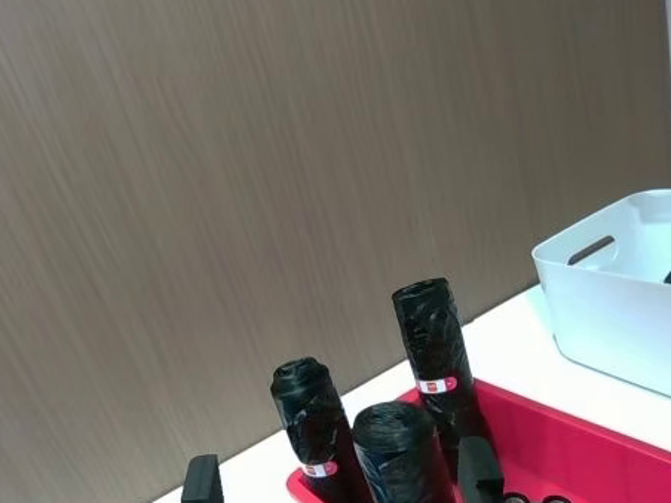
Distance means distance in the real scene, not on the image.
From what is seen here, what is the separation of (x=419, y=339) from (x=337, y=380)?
23.2 centimetres

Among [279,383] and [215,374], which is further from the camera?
[215,374]

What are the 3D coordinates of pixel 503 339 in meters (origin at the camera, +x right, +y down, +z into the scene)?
(0.190, 0.100, 0.665)

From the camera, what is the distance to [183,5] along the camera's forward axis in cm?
50.9

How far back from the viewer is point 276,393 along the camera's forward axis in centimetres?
38.5

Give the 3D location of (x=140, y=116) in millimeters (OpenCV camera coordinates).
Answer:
(-170, -117, 506)

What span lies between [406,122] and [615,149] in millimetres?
342

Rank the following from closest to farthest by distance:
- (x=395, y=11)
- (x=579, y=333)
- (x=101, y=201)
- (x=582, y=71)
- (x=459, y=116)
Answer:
(x=101, y=201), (x=579, y=333), (x=395, y=11), (x=459, y=116), (x=582, y=71)

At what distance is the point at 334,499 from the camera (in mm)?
401

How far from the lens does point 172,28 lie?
50.8 centimetres

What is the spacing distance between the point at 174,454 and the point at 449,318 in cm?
31.4

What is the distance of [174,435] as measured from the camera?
0.56m

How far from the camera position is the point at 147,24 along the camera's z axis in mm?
497

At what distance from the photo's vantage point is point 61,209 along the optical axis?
1.595 ft

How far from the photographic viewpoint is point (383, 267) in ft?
2.14

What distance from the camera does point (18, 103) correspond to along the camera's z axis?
0.46 meters

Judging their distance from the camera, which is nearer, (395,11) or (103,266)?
(103,266)

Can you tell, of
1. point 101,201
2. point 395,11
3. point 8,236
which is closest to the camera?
point 8,236

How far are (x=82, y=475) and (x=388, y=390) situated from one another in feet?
1.04

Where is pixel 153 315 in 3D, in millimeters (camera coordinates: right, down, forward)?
(-169, 60, 536)

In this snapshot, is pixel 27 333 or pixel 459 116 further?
pixel 459 116

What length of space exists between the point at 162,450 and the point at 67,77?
0.35m

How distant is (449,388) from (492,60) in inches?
16.04
